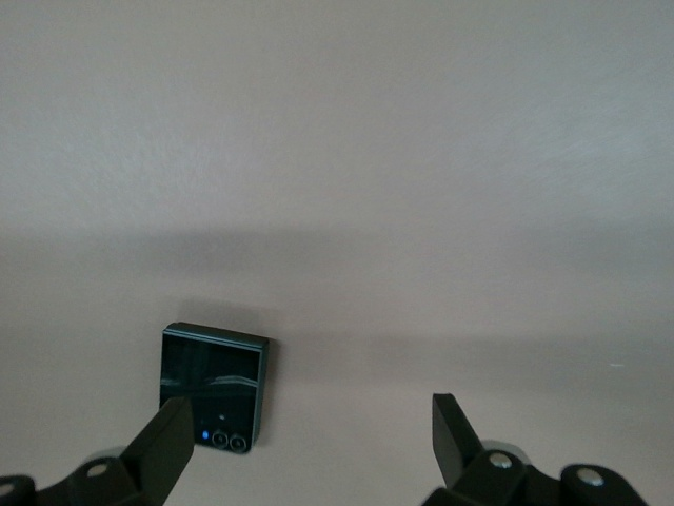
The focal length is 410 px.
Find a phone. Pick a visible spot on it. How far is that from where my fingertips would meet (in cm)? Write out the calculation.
Where the fingertips would meet: at (312, 403), depth ≈ 16.4 cm
Phone: at (213, 384), depth ≈ 26.9 cm
Ahead = object depth - fingertip depth = 26.9 - 16.4 = 10.5 cm
Right of the fingertips ≈ -7.3 cm
Down from the fingertips ≈ 2.6 cm
Total distance = √(ahead² + right² + down²) = √(10.5² + (-7.3)² + 2.6²) = 13.0 cm
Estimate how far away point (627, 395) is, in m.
0.253
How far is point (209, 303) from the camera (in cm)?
28.1
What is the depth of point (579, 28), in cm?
22.9
